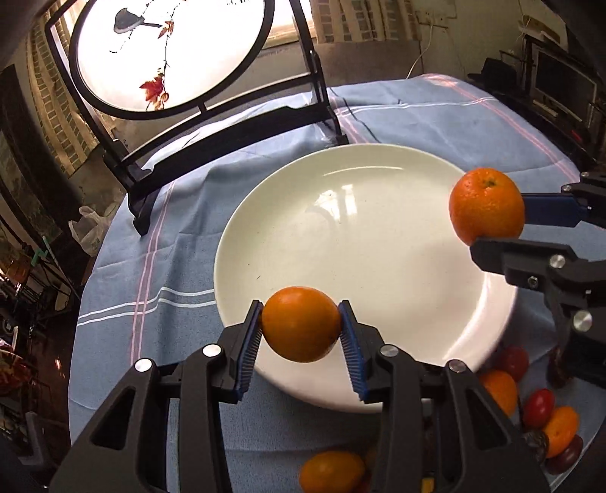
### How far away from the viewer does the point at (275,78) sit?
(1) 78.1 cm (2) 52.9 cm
1

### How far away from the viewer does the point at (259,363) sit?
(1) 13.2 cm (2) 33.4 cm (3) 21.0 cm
1

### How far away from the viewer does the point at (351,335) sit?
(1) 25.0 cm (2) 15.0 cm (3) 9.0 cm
3

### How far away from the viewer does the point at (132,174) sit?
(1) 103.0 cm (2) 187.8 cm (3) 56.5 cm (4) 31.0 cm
4

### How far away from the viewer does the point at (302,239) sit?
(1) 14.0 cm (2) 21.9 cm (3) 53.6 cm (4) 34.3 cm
2

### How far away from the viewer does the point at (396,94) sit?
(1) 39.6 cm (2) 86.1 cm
1

